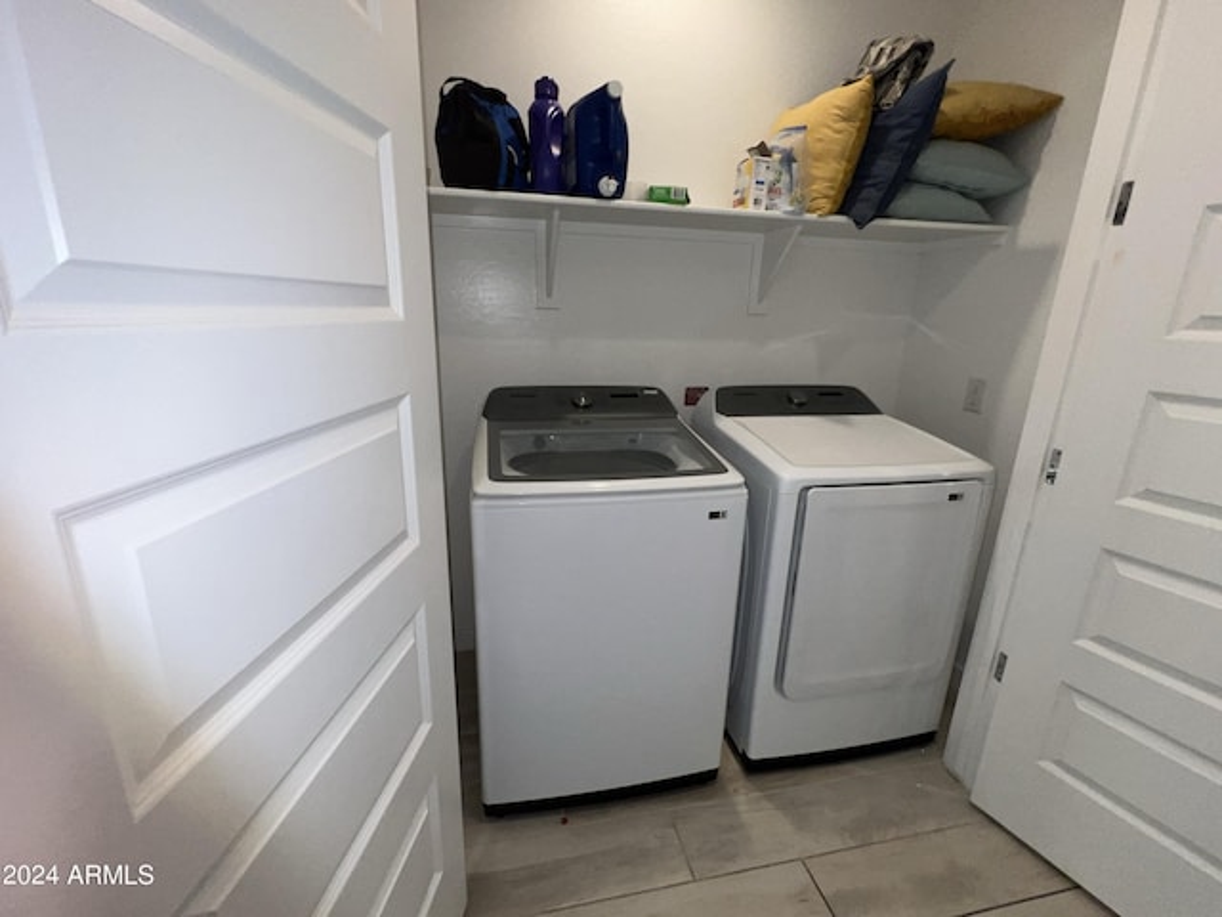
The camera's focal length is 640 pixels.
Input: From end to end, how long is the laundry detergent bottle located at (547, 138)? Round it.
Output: About 0.3m, I think.
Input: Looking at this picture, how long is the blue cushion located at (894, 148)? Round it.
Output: close to 0.5m
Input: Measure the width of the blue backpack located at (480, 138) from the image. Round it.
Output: Approximately 0.2m.
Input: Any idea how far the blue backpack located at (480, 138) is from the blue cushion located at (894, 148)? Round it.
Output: approx 1.0m
